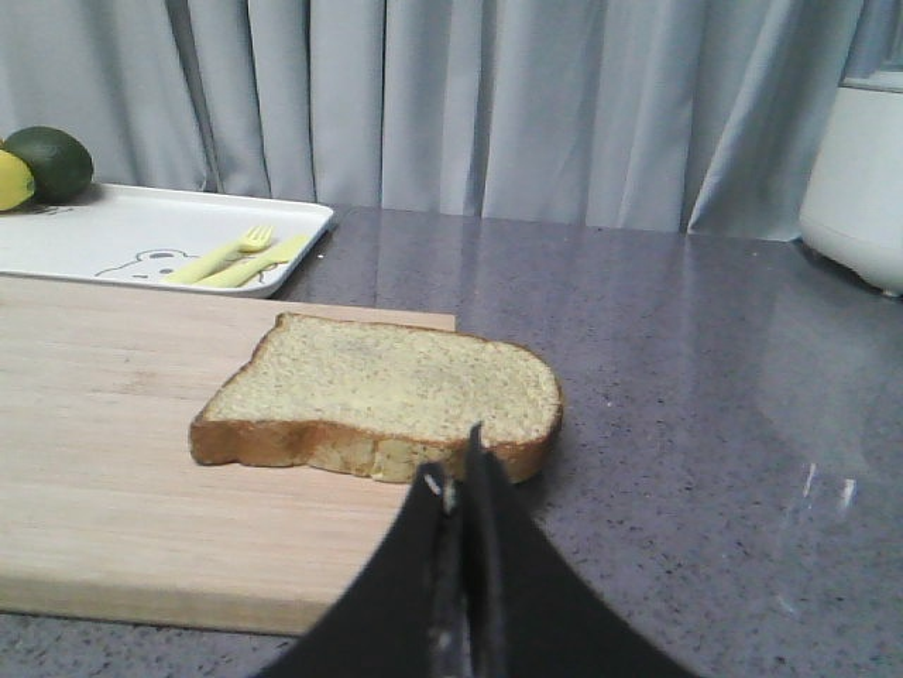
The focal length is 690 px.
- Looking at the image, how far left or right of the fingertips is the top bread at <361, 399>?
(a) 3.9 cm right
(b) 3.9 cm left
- b
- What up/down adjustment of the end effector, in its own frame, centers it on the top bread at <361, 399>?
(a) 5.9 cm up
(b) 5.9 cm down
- b
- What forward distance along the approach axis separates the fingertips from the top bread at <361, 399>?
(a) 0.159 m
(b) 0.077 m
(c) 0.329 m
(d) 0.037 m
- a
